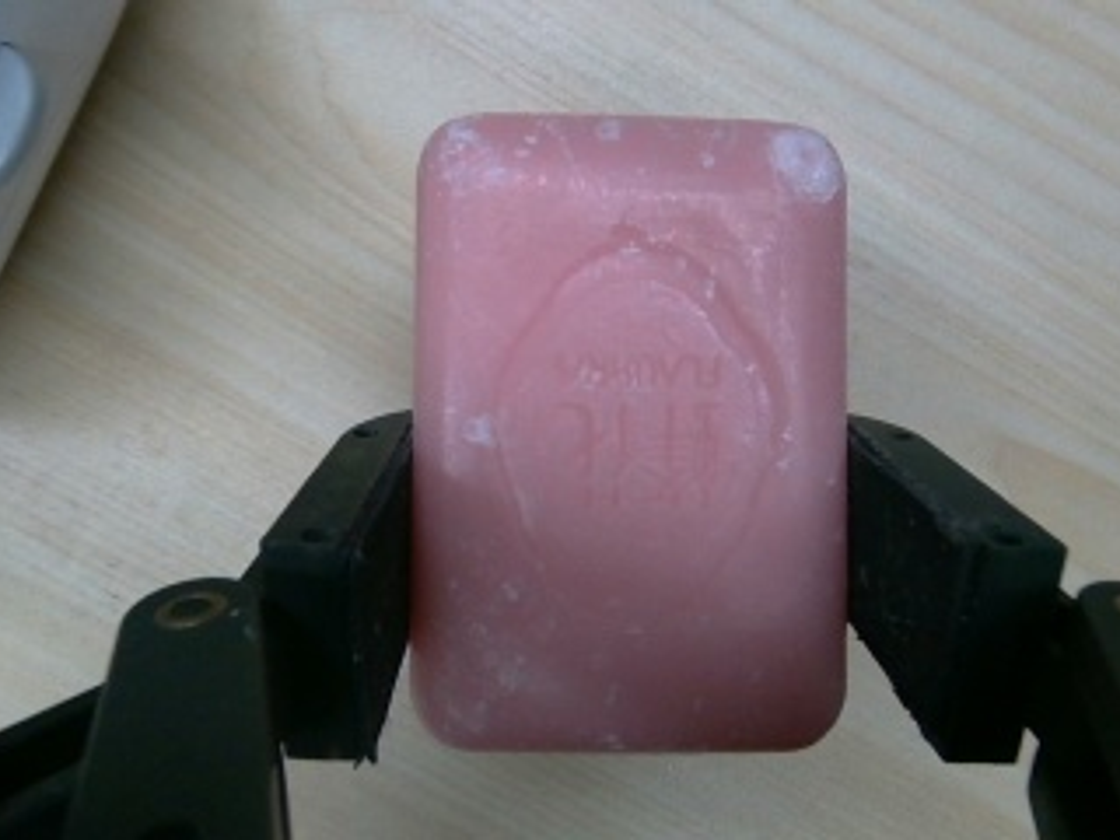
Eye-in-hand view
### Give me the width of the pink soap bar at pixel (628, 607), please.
48 mm

